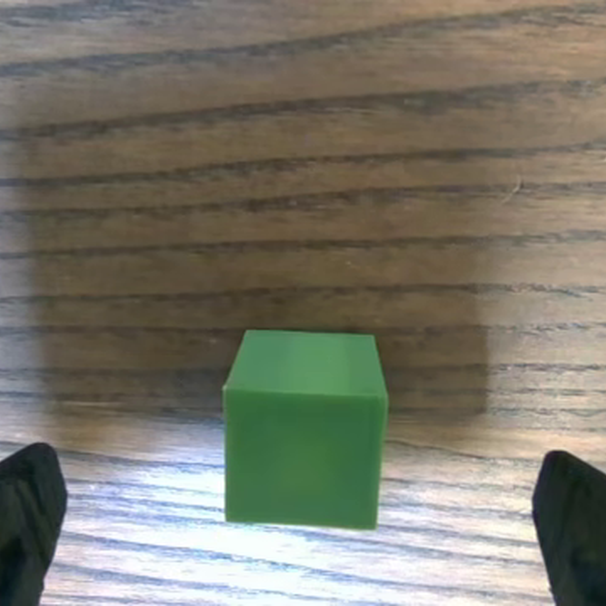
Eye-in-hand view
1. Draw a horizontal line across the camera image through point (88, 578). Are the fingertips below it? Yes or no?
No.
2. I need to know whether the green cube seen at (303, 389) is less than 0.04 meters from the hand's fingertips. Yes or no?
Yes.
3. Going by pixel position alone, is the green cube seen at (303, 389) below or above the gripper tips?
Above.
